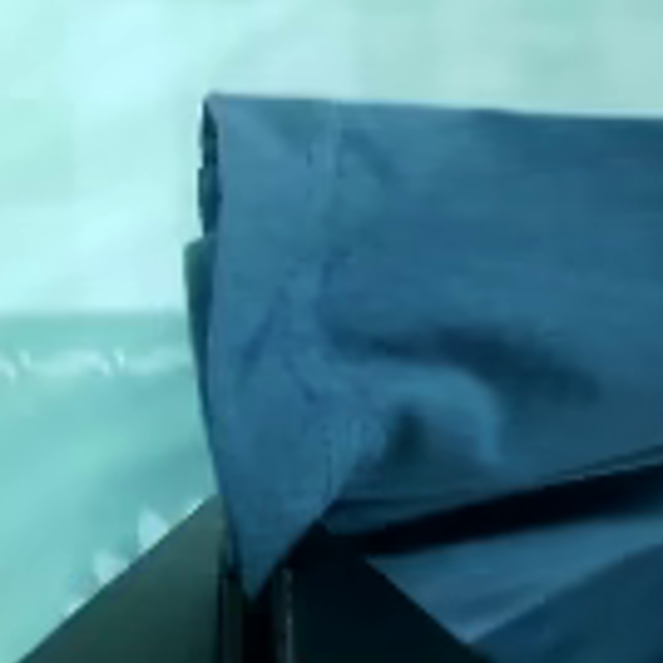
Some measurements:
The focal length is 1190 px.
Input: Distance of the point at (155, 175) from the lens?
Output: 17.7 inches
Input: What distance separates the point at (106, 299) from the camera?
Output: 17.3 inches
Input: What's the depth to the point at (363, 56)?
Output: 19.1 inches
Input: Depth to the point at (27, 86), please.
Output: 17.2 inches
Input: For this image, determine the depth of the point at (507, 12).
Output: 20.0 inches
Input: What's the 3D distance the point at (106, 299) to the point at (190, 418)?
Output: 2.1 inches
